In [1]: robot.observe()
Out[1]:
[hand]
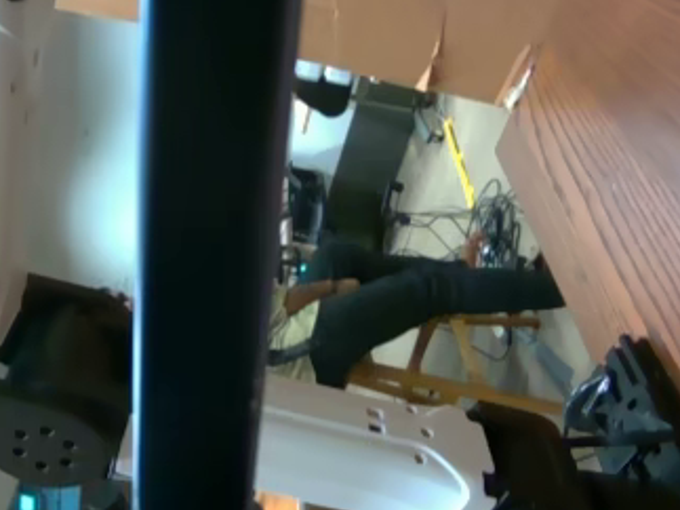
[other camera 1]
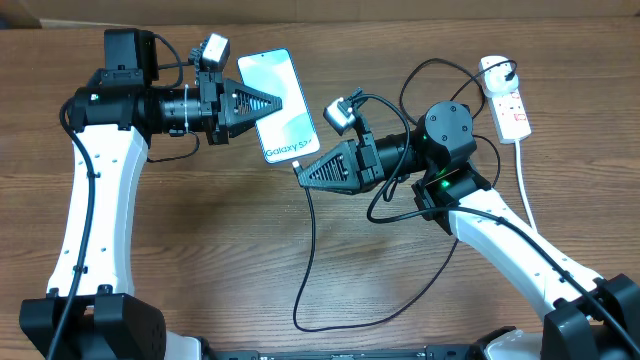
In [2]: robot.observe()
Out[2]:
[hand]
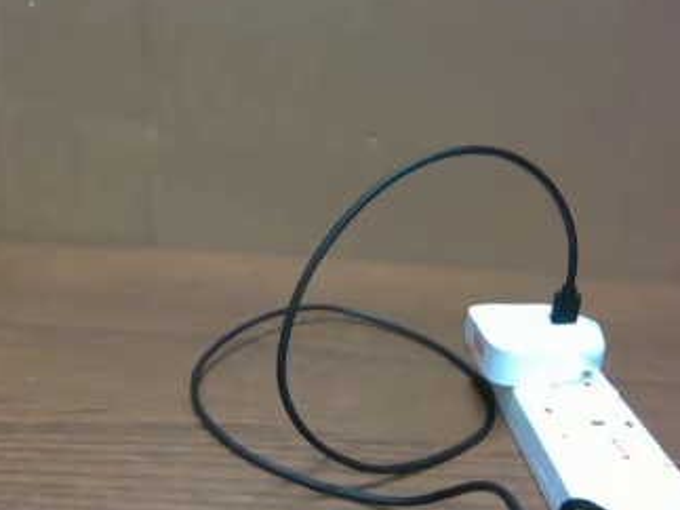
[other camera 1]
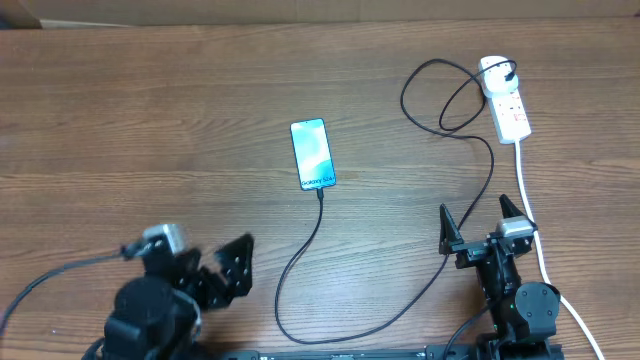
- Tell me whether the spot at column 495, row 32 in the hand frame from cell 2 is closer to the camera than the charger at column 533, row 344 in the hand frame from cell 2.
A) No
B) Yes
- A
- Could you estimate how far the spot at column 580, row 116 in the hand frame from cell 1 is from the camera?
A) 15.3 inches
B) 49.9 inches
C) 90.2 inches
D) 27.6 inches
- D
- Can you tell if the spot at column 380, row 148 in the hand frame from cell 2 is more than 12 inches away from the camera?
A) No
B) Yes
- B
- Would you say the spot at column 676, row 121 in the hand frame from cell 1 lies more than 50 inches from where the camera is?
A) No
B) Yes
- A
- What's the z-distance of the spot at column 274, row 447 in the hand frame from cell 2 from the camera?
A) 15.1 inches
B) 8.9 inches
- A
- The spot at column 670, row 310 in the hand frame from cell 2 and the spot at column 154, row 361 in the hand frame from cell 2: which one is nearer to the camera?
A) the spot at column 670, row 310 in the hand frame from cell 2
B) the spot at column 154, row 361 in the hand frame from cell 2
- B
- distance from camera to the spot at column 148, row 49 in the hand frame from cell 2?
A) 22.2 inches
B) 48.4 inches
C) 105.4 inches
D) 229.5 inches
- A
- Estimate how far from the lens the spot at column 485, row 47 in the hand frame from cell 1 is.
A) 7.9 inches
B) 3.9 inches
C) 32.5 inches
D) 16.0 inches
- C
